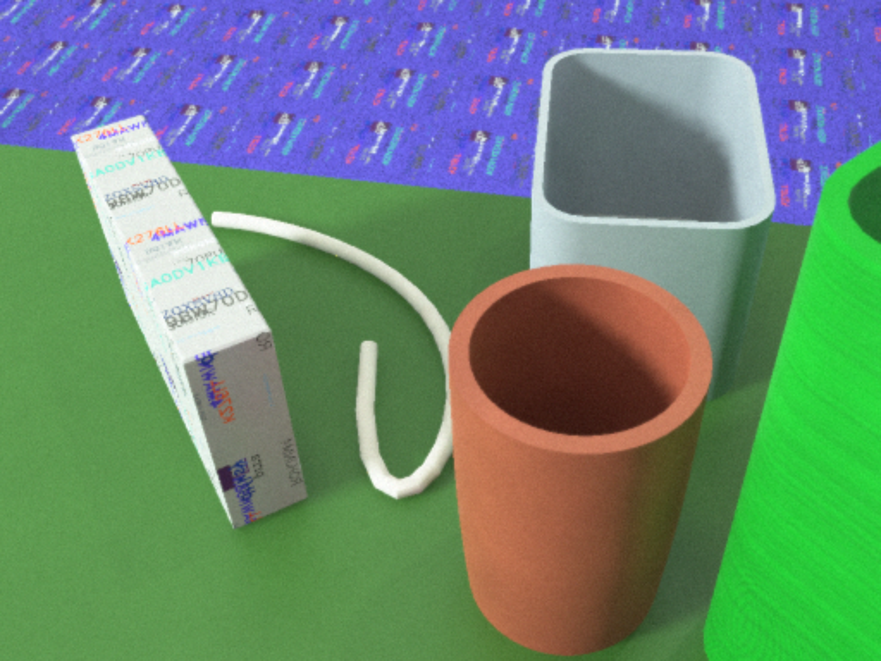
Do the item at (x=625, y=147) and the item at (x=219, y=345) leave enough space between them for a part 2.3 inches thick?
Yes
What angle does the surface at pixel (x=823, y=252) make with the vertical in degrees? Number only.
1
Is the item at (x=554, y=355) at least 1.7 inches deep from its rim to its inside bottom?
Yes
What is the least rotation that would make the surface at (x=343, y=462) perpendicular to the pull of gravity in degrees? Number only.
0
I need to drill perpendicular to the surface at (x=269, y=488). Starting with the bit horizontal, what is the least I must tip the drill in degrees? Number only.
0
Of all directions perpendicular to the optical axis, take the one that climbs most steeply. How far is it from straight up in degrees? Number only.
45
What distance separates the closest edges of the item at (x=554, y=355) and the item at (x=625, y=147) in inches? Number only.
1.5
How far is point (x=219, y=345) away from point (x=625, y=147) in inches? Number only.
7.8
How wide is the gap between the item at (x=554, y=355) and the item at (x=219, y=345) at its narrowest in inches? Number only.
2.1
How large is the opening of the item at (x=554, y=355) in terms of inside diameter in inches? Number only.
2.1
